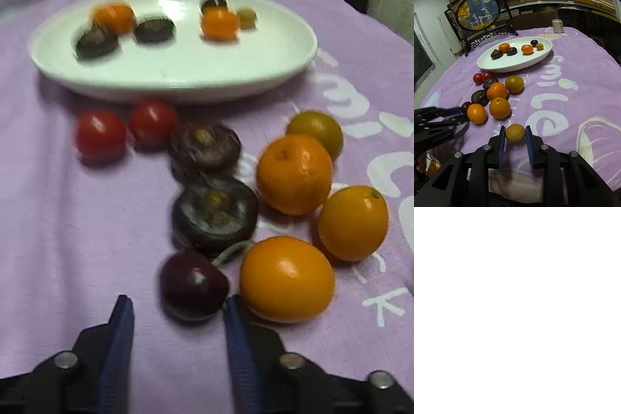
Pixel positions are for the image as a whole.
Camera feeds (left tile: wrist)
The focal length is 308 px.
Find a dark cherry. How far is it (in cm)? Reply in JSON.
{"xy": [192, 286], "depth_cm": 11.2}
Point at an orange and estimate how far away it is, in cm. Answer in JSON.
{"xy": [286, 280], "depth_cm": 10.7}
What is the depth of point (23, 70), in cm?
25.2
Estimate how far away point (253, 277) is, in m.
0.11
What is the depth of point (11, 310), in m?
0.13
